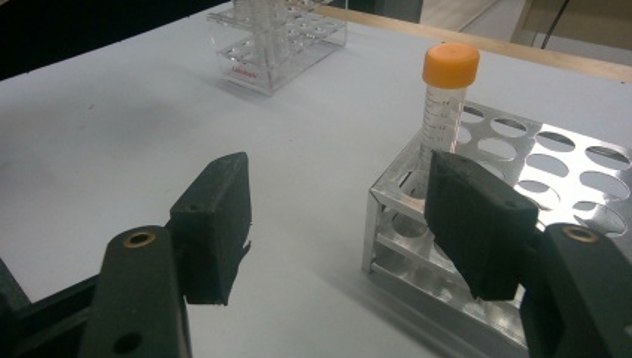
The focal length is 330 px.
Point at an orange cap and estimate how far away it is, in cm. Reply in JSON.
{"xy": [450, 63], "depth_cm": 12.5}
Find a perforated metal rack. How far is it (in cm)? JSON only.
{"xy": [567, 169], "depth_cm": 15.8}
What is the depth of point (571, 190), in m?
0.146
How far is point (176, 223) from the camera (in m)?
0.072
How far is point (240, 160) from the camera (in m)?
0.098
